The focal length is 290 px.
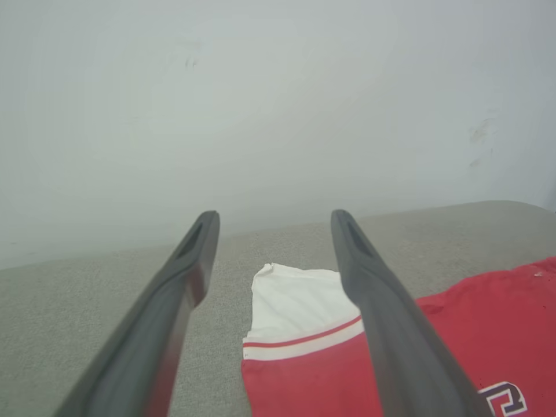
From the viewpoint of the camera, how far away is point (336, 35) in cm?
53.5

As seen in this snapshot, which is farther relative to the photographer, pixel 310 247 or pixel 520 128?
pixel 520 128

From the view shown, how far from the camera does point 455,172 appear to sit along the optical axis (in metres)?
0.77

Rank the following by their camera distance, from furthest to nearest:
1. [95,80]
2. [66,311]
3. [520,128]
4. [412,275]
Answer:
[520,128]
[95,80]
[412,275]
[66,311]

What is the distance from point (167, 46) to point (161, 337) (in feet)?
1.77

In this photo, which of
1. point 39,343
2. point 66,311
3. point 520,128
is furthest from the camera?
point 520,128

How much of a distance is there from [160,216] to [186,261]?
1.861 feet

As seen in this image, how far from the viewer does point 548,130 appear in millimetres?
795

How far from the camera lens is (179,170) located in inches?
22.50

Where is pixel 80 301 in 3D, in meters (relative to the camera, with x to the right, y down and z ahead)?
(-0.225, 0.106, 0.326)

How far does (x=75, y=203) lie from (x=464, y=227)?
28.39 inches

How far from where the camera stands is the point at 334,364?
0.25 meters

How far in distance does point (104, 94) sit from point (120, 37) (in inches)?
3.84

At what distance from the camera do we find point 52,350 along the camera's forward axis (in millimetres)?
266

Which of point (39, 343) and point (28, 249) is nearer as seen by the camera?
point (39, 343)

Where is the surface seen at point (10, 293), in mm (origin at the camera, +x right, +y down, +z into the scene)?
(-325, 104, 341)

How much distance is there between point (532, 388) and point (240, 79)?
576 millimetres

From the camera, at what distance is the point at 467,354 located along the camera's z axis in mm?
257

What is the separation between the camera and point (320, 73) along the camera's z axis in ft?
1.83

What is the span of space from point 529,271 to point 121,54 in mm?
691

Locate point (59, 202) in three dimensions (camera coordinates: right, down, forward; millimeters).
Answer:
(-419, -12, 544)

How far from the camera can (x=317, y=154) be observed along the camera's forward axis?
24.85 inches
